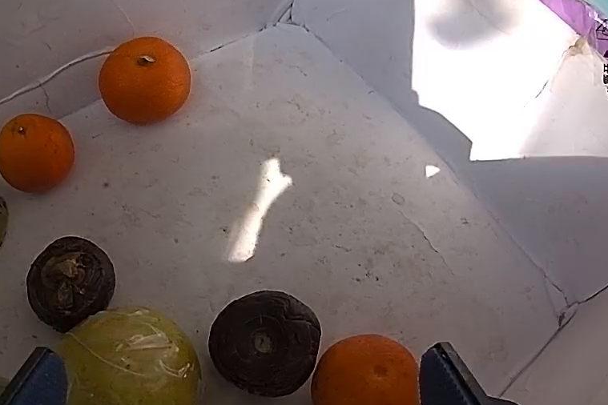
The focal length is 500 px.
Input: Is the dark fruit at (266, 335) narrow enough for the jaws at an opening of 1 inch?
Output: no
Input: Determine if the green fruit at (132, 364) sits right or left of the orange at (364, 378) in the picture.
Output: left
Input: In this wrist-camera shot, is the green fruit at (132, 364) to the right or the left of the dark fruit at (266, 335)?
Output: left
